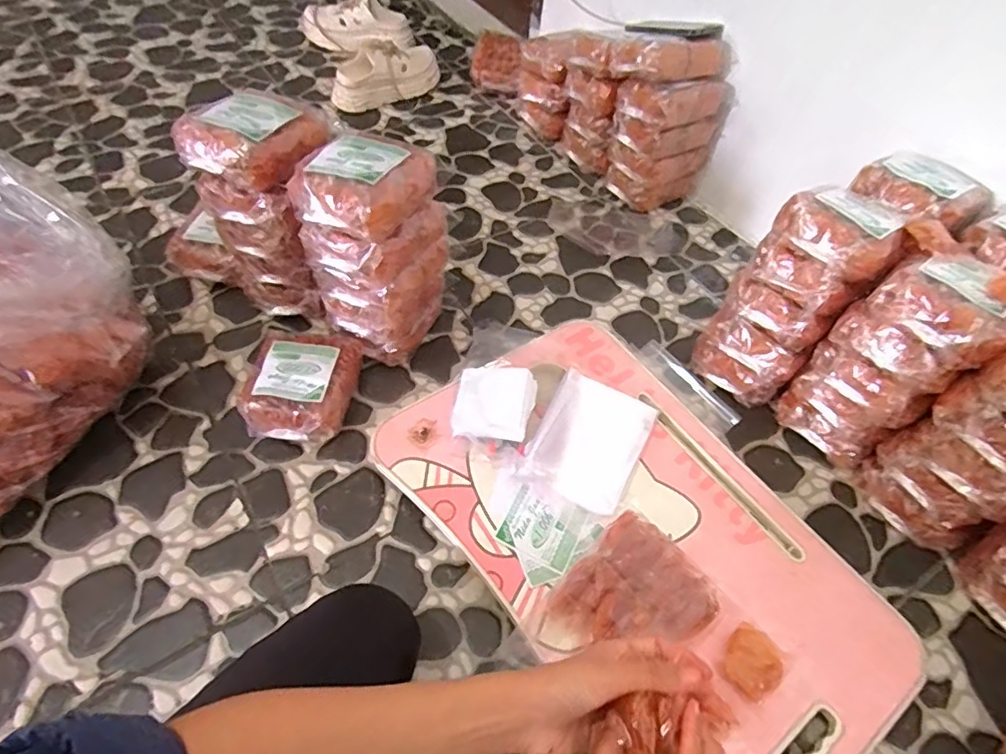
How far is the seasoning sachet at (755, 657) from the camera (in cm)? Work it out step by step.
Edge pixels: (728, 637), (779, 684)
Physical span parallel to the image plane ≈ 7.2 cm
Span in pixels = √((779 − 728)² + (684 − 637)²) = 69 px
Focal length ≈ 550 px
Depth = focal length × physical span / span in pixels = 550 × 7.2 / 69 = 57.4 cm
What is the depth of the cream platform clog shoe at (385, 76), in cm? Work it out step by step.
Edge pixels: (330, 94), (438, 64)
Physical span parallel to the image plane ≈ 24.7 cm
Span in pixels = √((438 − 330)² + (94 − 64)²) = 112 px
Depth = focal length × physical span / span in pixels = 550 × 24.7 / 112 = 121.3 cm
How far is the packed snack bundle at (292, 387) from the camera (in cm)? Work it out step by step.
Edge pixels: (240, 390), (356, 390)
Physical span parallel to the image plane ≈ 15.8 cm
Span in pixels = 356 − 240 = 116 px
Depth = focal length × physical span / span in pixels = 550 × 15.8 / 116 = 74.9 cm
